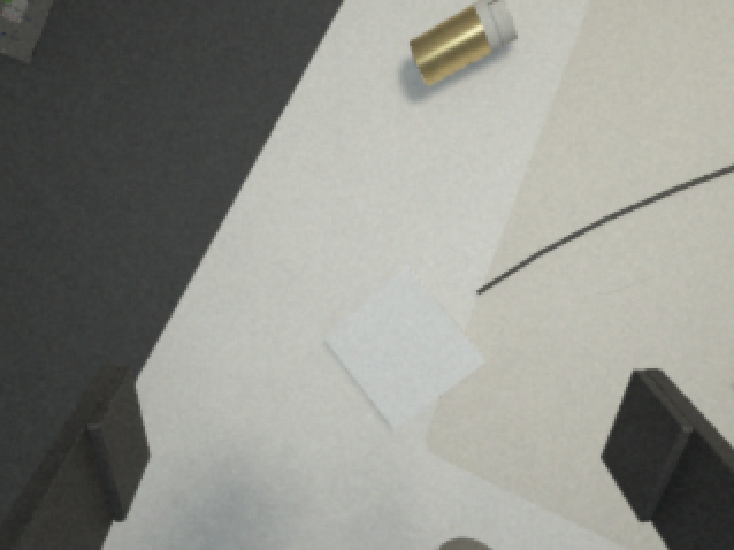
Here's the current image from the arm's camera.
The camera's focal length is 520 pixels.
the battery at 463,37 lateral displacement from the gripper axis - 6.0 cm to the right
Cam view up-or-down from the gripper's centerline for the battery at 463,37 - up
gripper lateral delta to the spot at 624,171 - 14.1 cm to the right
